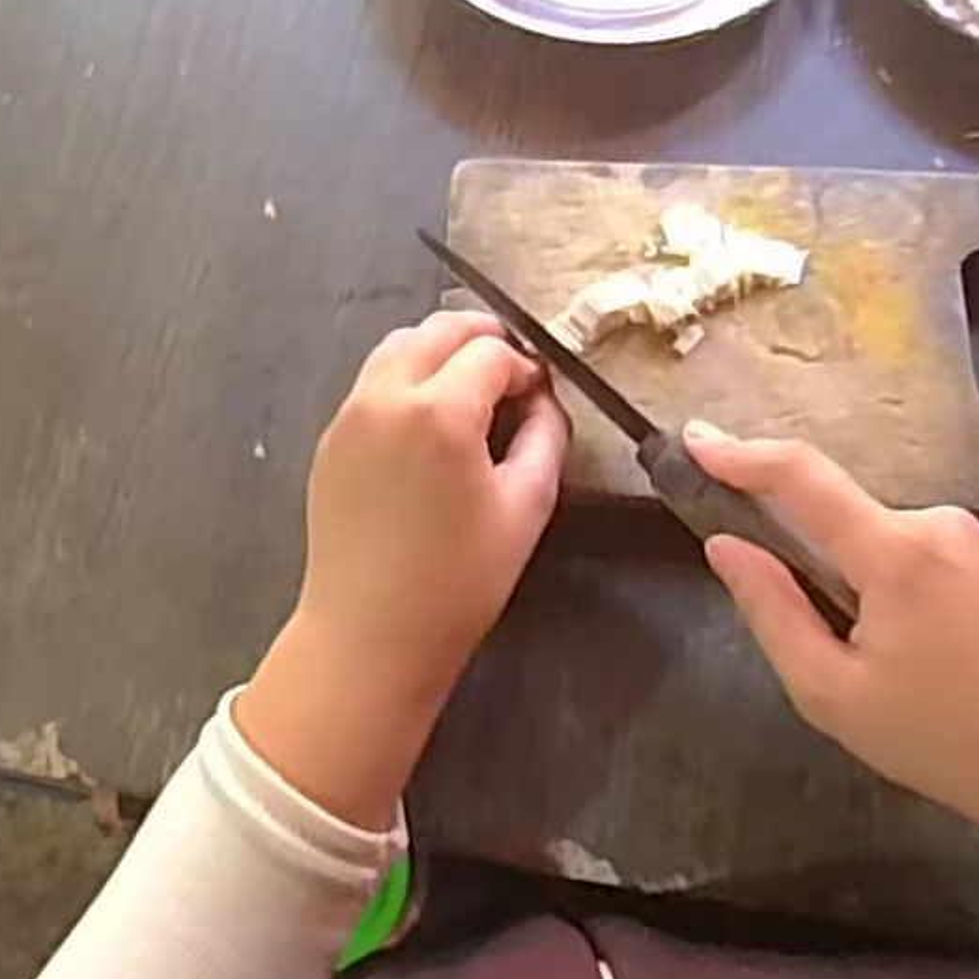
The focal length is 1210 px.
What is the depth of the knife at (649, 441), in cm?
40.0
